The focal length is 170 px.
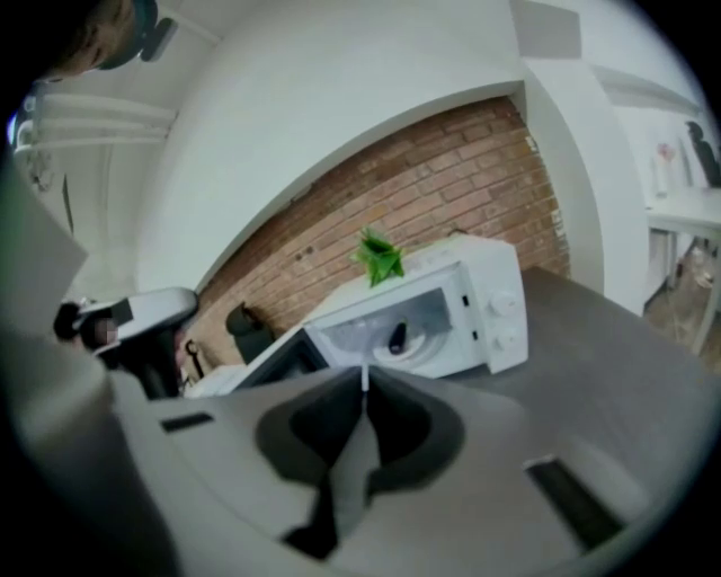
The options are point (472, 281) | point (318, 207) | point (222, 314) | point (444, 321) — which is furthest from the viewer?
point (222, 314)

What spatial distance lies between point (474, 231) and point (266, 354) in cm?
71.5

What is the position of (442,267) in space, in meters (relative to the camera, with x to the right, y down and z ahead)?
(0.125, -0.030, 0.257)

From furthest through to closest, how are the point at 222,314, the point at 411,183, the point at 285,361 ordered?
the point at 222,314 > the point at 411,183 > the point at 285,361

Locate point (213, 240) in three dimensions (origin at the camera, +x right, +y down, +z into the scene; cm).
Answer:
(-78.6, -23.8, 70.1)

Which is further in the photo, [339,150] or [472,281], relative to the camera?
[339,150]

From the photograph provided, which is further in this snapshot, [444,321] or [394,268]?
[444,321]

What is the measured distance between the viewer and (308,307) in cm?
82.1

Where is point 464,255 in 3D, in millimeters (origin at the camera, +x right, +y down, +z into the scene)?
(166, -51, 254)

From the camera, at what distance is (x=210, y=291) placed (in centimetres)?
103.5

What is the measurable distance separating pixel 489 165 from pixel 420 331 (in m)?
0.635

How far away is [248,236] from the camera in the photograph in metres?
0.720

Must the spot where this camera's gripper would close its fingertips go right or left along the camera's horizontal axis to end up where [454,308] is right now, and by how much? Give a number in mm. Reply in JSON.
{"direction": "right", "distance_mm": 165}

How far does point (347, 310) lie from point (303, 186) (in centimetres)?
54.1

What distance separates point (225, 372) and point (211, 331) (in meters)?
0.408

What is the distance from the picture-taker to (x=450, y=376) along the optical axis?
33.0cm

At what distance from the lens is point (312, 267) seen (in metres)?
0.745

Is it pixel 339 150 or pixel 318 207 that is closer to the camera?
pixel 339 150

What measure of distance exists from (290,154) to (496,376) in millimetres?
861

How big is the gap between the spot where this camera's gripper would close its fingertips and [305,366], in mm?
275

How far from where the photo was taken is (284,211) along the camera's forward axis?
693mm

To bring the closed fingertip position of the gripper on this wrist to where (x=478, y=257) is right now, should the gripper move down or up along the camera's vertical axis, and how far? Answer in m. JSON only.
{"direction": "up", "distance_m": 0.094}

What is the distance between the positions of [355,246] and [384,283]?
0.383 m

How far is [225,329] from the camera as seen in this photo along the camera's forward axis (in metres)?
1.131

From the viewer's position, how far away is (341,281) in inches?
28.68

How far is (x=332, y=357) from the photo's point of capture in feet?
1.246

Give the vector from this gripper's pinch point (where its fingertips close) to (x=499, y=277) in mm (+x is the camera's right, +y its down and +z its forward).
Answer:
(205, -65, 103)
